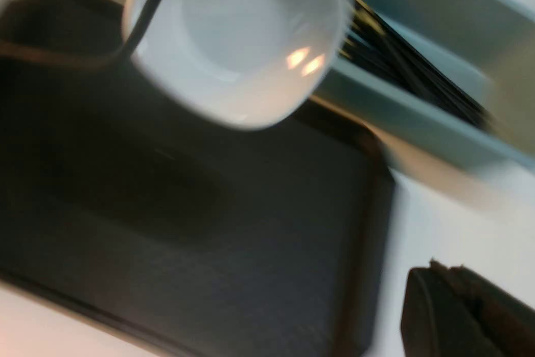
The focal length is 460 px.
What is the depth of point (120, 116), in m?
0.469
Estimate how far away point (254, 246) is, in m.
0.454
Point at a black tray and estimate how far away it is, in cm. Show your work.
Position in the image: (195, 229)
Edges: (128, 333), (177, 106)
Span in pixels = √((177 − 128)² + (333 − 106)²) = 232 px
Physical span ≈ 22.9 cm
Depth = focal length × physical span / span in pixels = 460 × 22.9 / 232 = 45.4 cm
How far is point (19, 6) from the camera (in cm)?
47.3
